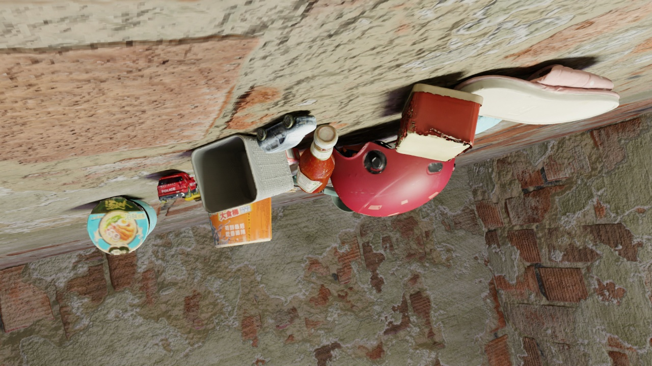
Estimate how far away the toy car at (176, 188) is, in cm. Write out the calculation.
Edges: (157, 187), (197, 187)
Physical span ≈ 6.7 cm
Span in the image = 197 − 157 = 40 px
Focal length ≈ 470 px
Depth = focal length × physical span / span in the image = 470 × 6.7 / 40 = 78.7 cm
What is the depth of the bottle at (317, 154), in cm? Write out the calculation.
Edges: (326, 124), (309, 193)
Physical span ≈ 11.5 cm
Span in the image = √((326 − 309)² + (193 − 124)²) = 71 px
Depth = focal length × physical span / span in the image = 470 × 11.5 / 71 = 76.1 cm
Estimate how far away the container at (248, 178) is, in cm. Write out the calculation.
Edges: (196, 182), (286, 156)
Physical span ≈ 13.1 cm
Span in the image = √((286 − 196)² + (182 − 156)²) = 94 px
Depth = focal length × physical span / span in the image = 470 × 13.1 / 94 = 65.5 cm
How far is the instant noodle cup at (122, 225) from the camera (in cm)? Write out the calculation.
Edges: (86, 223), (156, 223)
Physical span ≈ 13.8 cm
Span in the image = 156 − 86 = 70 px
Depth = focal length × physical span / span in the image = 470 × 13.8 / 70 = 92.7 cm
